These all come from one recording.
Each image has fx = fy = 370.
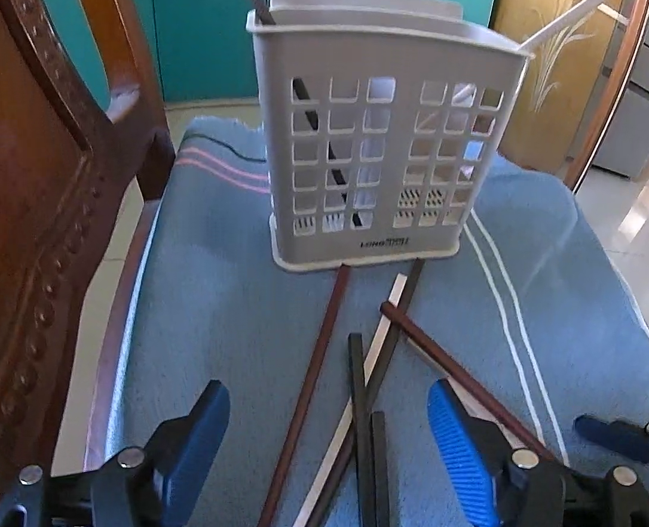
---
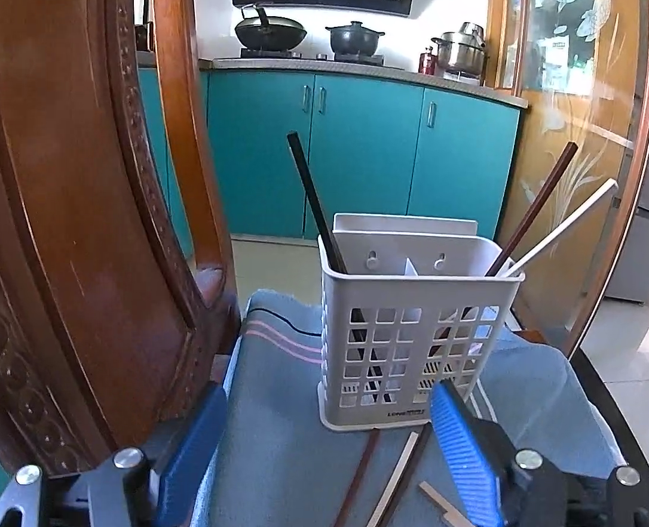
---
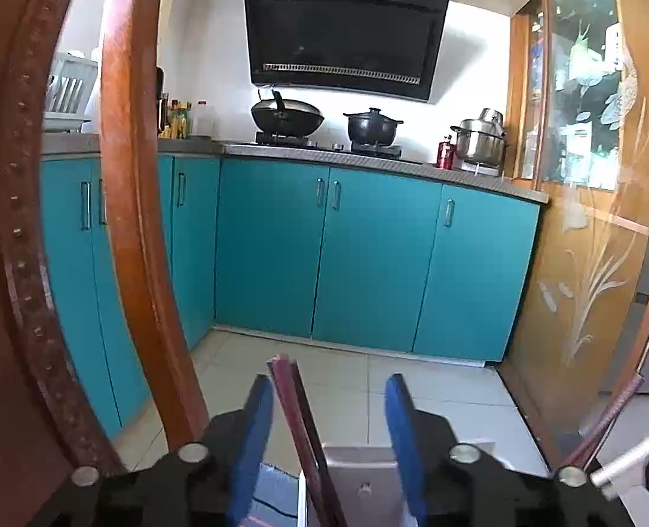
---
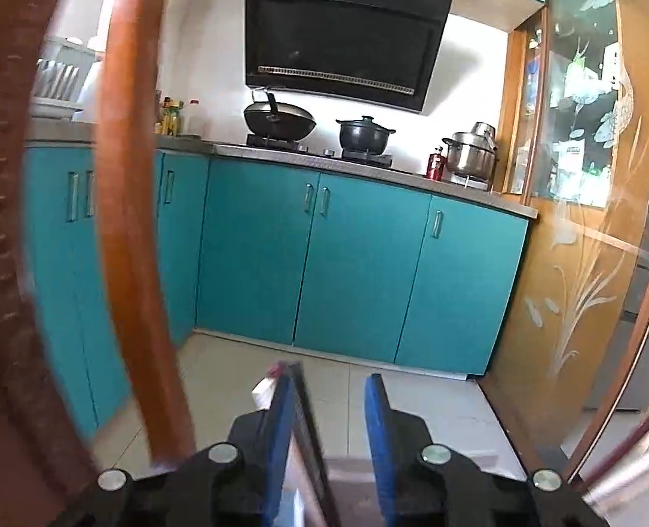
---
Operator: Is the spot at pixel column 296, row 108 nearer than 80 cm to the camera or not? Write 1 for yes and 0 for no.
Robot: 0
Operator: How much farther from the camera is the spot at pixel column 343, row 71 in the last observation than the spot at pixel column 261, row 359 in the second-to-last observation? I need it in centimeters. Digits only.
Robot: 25.4
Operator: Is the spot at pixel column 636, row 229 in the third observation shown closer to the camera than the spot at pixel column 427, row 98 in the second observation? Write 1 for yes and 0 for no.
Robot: 1
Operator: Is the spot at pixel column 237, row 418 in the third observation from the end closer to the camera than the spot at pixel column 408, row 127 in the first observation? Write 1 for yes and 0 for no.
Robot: 0
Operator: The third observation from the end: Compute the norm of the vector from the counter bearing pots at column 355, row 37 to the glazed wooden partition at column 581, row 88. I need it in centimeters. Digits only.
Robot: 96.3
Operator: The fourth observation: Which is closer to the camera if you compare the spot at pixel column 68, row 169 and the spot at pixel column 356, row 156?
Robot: spot at pixel column 68, row 169
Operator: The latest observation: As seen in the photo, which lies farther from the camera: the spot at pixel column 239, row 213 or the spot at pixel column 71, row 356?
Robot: spot at pixel column 239, row 213
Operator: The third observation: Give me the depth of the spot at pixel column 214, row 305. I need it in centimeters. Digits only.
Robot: 150.8
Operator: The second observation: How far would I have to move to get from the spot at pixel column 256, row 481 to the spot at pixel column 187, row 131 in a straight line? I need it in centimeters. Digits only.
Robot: 28.5
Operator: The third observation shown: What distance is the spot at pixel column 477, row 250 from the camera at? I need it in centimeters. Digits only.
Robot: 136.9
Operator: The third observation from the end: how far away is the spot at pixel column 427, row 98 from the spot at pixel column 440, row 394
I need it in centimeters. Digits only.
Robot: 144.6
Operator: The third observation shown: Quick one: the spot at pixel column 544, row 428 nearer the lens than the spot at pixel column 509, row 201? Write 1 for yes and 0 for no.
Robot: 1
